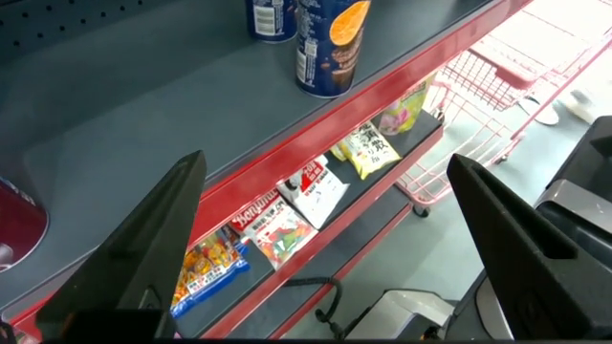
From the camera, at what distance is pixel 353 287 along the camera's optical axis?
1.163 metres

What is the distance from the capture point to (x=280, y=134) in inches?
12.44

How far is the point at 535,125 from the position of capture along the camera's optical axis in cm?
169.0

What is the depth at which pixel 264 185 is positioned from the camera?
0.316 meters

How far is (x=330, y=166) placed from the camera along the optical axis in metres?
0.806

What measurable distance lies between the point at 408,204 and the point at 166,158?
43.71 inches

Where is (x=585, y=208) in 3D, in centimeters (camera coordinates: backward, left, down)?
(-40.4, -36.1, 4.1)

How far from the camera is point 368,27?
42.7 cm

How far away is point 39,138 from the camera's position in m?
0.304

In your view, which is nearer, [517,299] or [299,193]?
[517,299]

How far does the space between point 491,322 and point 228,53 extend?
43.4 centimetres

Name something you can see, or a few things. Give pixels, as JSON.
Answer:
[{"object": "pink wire cart", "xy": [497, 86]}]

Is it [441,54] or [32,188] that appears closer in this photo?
[32,188]

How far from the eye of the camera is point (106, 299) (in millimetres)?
67

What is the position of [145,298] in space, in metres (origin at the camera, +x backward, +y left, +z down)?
(-0.078, 0.040, 0.030)

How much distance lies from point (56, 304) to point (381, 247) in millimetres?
1267

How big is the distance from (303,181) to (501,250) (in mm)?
638
